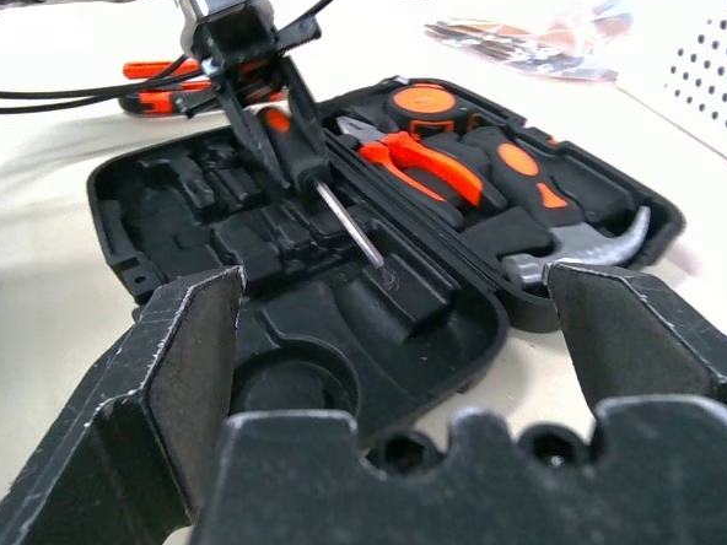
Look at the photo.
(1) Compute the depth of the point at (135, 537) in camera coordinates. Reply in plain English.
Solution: The point at (135, 537) sits about 60 mm away.
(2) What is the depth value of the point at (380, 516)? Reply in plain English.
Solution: That's 40 mm.
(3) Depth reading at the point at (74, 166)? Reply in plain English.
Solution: 341 mm, roughly.
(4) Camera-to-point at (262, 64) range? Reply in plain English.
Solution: The point at (262, 64) sits about 266 mm away.
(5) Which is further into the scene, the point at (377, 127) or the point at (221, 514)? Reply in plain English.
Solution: The point at (377, 127) is deeper.
